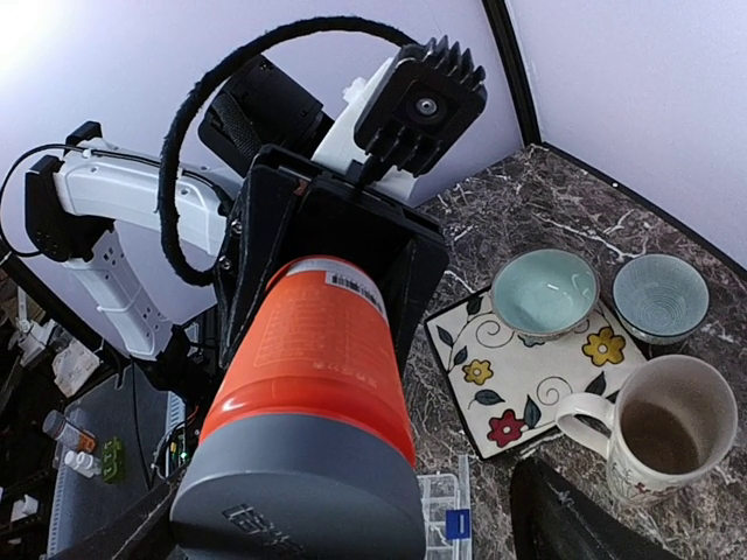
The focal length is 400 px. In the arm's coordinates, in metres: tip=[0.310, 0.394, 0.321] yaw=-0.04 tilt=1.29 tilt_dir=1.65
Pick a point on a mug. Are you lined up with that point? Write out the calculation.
Mug: pixel (670, 420)
Going straight down, the gripper lands at: (364, 484)
Error right in the picture ≈ 0.180 m
Error up in the picture ≈ 0.074 m
Picture right, in the arm's axes = (cos(yaw), sin(yaw)) = (cos(-0.04), sin(-0.04)) = (0.999, -0.040)
Picture up, in the arm's axes = (-sin(yaw), cos(yaw)) = (0.040, 0.999)
Move = error right * picture right + error up * picture up = 0.180 * (0.999, -0.040) + 0.074 * (0.040, 0.999) = (0.183, 0.067) m
New position = tip + move = (0.310, 0.394) + (0.183, 0.067) = (0.493, 0.461) m
Distance to move = sqrt(0.183^2 + 0.067^2) = 0.195 m
Lined up (within 0.02 m)? 0.195 >= 0.02, so no
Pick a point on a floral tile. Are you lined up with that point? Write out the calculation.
Floral tile: pixel (509, 379)
Going straight down, the gripper lands at: (364, 484)
Error right in the picture ≈ 0.048 m
Error up in the picture ≈ 0.194 m
Picture right, in the arm's axes = (cos(yaw), sin(yaw)) = (cos(-0.04), sin(-0.04)) = (0.999, -0.040)
Picture up, in the arm's axes = (-sin(yaw), cos(yaw)) = (0.040, 0.999)
Move = error right * picture right + error up * picture up = 0.048 * (0.999, -0.040) + 0.194 * (0.040, 0.999) = (0.056, 0.192) m
New position = tip + move = (0.310, 0.394) + (0.056, 0.192) = (0.366, 0.586) m
Distance to move = sqrt(0.056^2 + 0.192^2) = 0.200 m
Lined up (within 0.02 m)? 0.200 >= 0.02, so no
